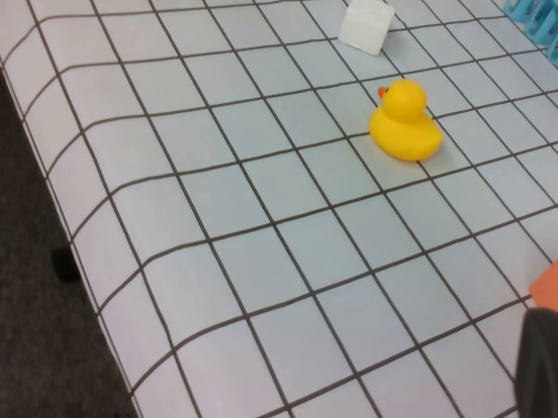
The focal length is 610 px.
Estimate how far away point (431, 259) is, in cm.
36.5
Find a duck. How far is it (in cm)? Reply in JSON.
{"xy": [404, 121], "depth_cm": 40.1}
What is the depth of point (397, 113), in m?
0.40
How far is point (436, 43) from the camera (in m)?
0.51
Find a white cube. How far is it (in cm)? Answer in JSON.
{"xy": [366, 23], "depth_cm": 46.2}
